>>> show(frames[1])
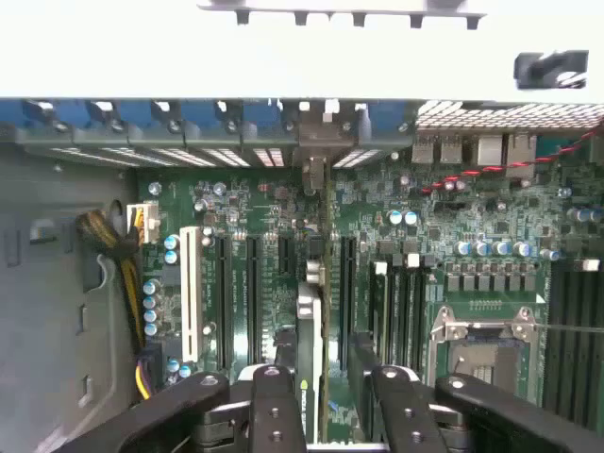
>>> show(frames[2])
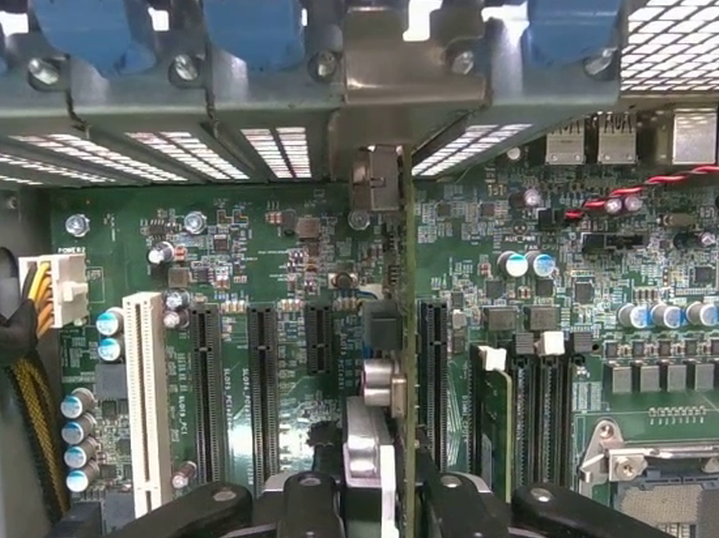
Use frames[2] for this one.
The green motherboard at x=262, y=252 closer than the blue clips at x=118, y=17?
nope

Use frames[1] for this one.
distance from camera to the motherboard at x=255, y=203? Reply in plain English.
Close to 0.242 metres.

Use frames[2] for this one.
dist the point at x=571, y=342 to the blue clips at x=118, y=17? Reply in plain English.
Estimated: 0.165 metres.

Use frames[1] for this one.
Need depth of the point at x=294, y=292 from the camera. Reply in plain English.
I'd say 0.247 metres.

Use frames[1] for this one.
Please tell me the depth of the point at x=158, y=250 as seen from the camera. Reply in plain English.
It's about 0.243 metres away.

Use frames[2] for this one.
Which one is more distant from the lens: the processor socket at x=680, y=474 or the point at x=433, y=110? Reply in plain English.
The processor socket at x=680, y=474 is further away.

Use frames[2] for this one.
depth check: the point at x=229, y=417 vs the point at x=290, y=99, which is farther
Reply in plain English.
Farther: the point at x=229, y=417

